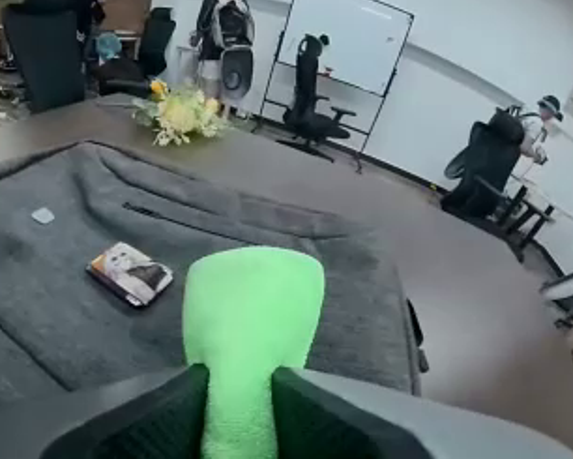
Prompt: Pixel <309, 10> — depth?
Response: 2.44 m.

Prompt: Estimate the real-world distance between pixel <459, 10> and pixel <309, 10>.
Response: 1.59 m.

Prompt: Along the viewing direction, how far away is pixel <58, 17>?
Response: 0.83 m.

